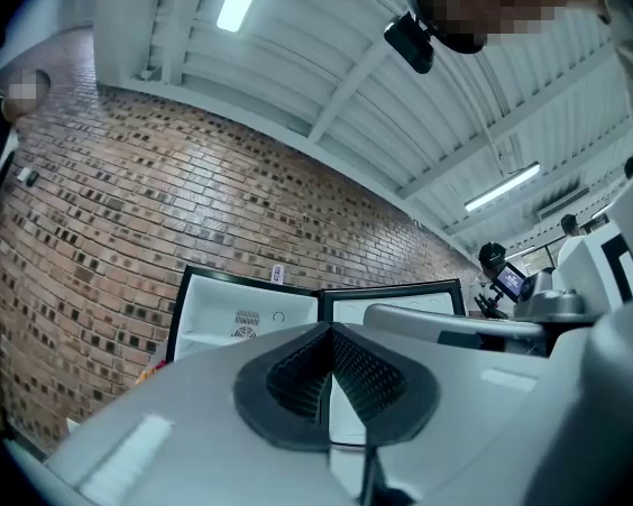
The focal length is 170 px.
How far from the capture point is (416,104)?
113.2 centimetres

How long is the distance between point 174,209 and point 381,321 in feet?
3.266

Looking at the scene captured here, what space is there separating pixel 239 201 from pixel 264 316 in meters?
0.650

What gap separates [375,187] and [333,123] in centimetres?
85.5

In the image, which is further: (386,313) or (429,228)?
(429,228)

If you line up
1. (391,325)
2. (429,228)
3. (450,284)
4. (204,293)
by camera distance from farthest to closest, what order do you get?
(429,228) → (204,293) → (450,284) → (391,325)

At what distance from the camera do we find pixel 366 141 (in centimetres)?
162.8

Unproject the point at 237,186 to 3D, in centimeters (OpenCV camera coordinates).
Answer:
(-47.9, -38.8, 92.1)

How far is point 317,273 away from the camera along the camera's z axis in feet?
3.328

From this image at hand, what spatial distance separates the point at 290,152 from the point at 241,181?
56.2 centimetres

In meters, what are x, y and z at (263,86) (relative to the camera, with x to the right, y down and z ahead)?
(-0.539, -1.553, 1.139)

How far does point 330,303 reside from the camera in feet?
1.608

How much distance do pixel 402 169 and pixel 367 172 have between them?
49.5 cm

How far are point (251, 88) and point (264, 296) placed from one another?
6.136 feet

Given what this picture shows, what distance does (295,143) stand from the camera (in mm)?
1346

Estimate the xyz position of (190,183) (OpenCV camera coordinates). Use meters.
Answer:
(-0.705, -0.368, 0.774)

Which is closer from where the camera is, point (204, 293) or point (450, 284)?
point (450, 284)

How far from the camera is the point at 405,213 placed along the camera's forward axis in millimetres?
2018

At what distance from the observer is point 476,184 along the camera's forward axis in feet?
5.994

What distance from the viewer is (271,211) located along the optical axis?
0.990 metres

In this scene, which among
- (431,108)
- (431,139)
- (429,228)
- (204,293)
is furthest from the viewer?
(429,228)

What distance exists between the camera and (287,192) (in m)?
1.106

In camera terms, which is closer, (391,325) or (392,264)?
(391,325)
